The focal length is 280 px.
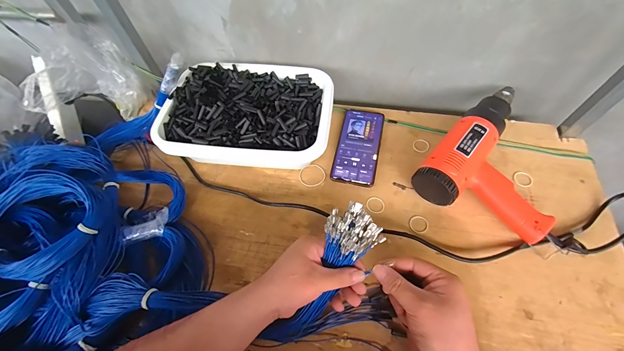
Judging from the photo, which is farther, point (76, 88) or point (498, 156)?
point (76, 88)

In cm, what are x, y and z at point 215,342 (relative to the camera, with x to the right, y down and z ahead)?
(-11.0, 18.9, 31.6)

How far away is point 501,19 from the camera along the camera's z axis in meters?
0.46

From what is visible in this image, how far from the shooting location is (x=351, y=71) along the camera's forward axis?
1.932ft

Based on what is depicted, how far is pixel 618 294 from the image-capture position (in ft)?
1.25

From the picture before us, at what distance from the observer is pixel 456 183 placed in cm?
41.1

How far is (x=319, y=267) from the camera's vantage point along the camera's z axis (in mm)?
341

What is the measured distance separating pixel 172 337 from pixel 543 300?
48.0 cm

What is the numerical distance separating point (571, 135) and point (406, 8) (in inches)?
15.09

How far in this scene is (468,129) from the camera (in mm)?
447

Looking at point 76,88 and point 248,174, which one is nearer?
point 248,174

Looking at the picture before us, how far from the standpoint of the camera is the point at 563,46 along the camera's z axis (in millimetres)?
479

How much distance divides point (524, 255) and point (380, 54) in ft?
1.39

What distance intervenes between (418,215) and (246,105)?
1.126ft

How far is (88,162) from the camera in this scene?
18.61 inches

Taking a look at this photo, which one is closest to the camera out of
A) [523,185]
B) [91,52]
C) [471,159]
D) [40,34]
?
[471,159]

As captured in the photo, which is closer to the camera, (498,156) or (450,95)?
(498,156)

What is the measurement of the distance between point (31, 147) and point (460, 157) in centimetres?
69.8

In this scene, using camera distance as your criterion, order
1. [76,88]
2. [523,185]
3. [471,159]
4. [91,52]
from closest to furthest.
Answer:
[471,159]
[523,185]
[91,52]
[76,88]

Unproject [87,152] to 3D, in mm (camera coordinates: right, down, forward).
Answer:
(-381, -39, 474)

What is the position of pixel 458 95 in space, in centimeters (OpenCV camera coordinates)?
(30.5, -16.6, 58.2)

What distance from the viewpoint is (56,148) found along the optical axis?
0.47m

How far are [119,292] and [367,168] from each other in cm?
41.1
